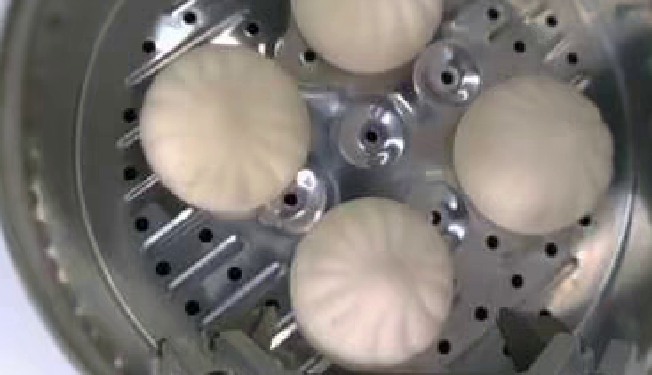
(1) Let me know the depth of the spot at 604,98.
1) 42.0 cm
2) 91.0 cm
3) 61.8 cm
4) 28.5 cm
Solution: 4
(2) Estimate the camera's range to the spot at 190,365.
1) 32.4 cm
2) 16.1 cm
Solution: 2
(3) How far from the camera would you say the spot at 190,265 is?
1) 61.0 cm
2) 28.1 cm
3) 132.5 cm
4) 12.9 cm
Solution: 2
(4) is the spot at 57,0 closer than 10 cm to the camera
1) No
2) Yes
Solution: 1
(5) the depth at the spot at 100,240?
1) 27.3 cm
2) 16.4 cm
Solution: 1
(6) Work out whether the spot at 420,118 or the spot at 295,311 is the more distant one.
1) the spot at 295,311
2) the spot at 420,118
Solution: 2
